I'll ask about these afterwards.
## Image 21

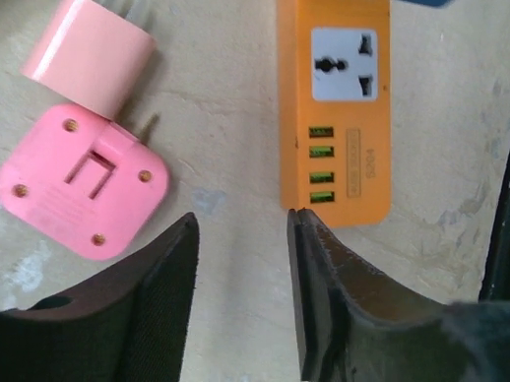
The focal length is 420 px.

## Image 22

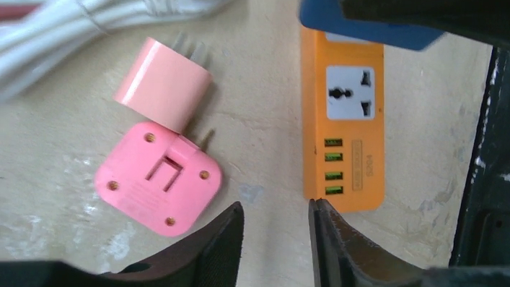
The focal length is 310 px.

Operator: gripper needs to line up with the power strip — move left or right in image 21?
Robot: right
